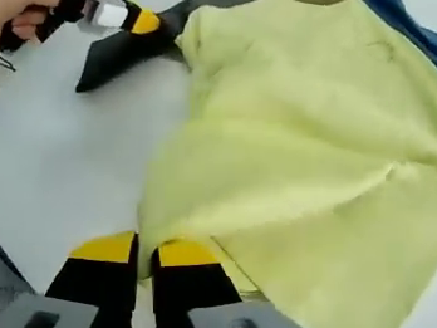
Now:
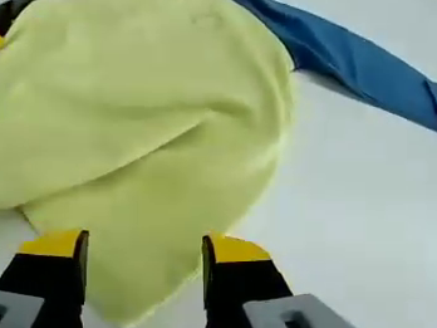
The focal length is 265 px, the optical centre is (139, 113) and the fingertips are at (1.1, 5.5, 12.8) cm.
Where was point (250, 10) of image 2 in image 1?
[409, 38]
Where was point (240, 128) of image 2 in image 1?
[433, 178]
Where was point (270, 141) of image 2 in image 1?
out of view
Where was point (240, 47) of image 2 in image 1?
[417, 83]
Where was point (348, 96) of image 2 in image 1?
out of view
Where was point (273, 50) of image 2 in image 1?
out of view
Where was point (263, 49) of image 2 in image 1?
[436, 87]
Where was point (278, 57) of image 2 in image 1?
out of view
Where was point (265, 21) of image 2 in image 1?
[426, 52]
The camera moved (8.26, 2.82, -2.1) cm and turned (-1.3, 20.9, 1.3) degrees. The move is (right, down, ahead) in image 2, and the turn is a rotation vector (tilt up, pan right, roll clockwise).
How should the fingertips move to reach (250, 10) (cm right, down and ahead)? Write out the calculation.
Match in image 1: (409, 38)
Lens distortion: too large to triangulate
Depth: about 26.6 cm
Right of the camera: about 12.6 cm
Down from the camera: about -11.7 cm
Offset = (right, down, depth) - fingertips = (12.6, -11.7, 26.6) - (1.1, 5.5, 12.8) = (11.5, -17.2, 13.8) cm
Between the fingers? no
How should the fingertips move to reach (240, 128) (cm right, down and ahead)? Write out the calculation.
Match in image 1: (433, 178)
Lens distortion: too large to triangulate
Depth: about 18.0 cm
Right of the camera: about 7.2 cm
Down from the camera: about 1.1 cm
Offset = (right, down, depth) - fingertips = (7.2, 1.1, 18.0) - (1.1, 5.5, 12.8) = (6.1, -4.4, 5.2) cm
Between the fingers? no
